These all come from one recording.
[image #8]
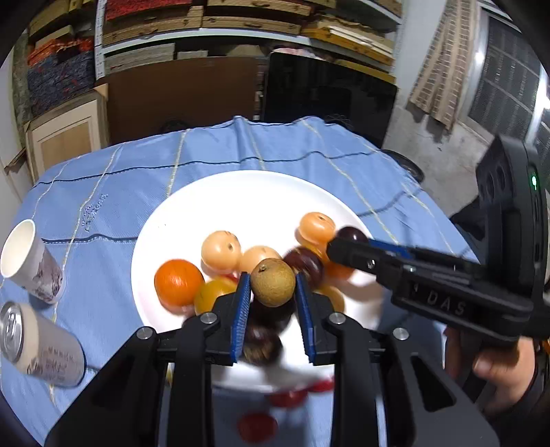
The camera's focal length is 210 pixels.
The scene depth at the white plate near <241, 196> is 0.272 m.
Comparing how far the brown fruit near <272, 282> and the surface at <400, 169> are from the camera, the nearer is the brown fruit near <272, 282>.
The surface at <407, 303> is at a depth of 0.076 m.
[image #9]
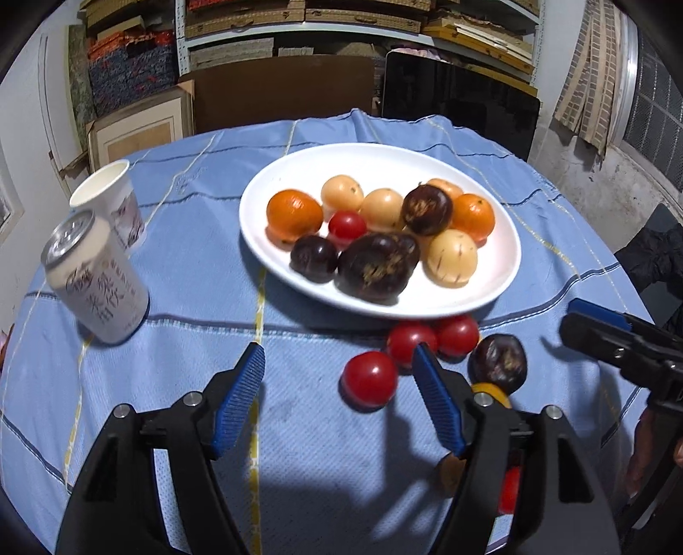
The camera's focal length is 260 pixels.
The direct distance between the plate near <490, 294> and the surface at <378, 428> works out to 0.108 m.
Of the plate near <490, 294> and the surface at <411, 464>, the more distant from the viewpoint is the plate near <490, 294>.
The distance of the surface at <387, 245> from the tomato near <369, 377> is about 0.078 m.
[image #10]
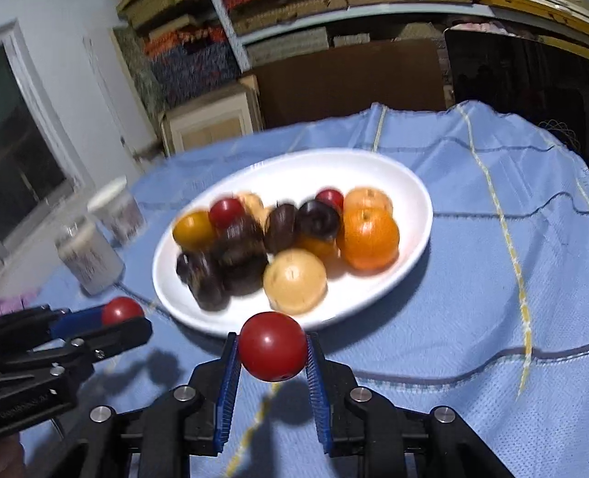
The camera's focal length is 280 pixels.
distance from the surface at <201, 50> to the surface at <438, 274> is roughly 1.581 m
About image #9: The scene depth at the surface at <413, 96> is 2.366 m.
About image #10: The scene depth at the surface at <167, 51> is 1.249 m.
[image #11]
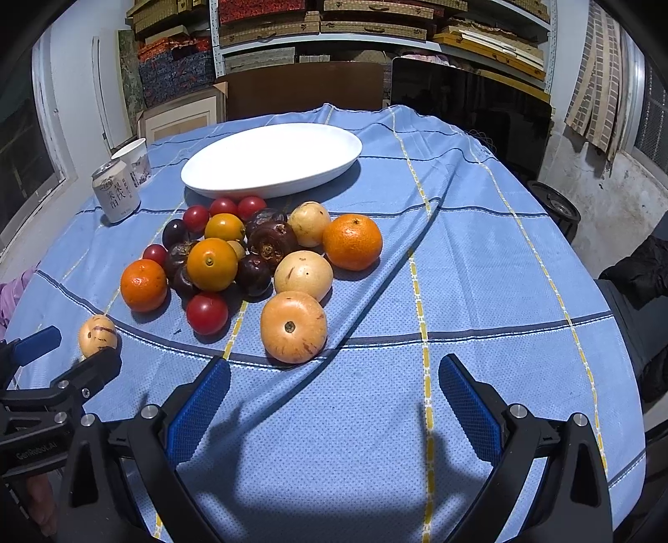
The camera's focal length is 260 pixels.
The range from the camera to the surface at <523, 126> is 1.090 m.
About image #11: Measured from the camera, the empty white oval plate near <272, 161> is 0.346 m away.
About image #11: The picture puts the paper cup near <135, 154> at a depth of 0.292 m.
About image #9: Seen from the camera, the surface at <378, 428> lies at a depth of 0.131 m.
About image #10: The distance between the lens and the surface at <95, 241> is 0.273 m.
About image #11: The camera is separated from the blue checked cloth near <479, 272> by 0.208 m.
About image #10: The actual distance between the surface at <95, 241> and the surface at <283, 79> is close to 1.152 m.
